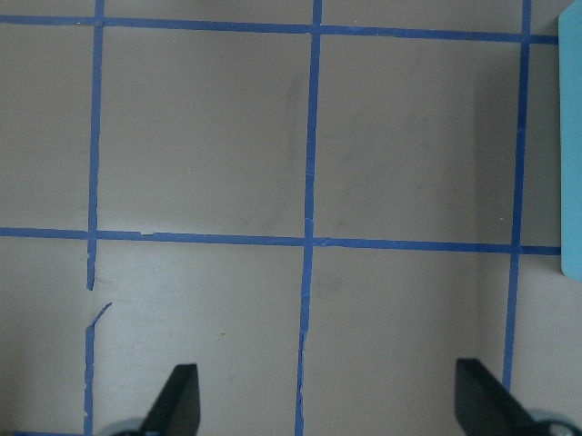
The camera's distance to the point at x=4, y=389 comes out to 49 cm.
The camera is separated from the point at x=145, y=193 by 48 cm.
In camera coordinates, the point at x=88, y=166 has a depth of 48 cm.
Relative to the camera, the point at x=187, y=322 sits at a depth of 49 cm.
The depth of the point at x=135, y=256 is 48 cm.
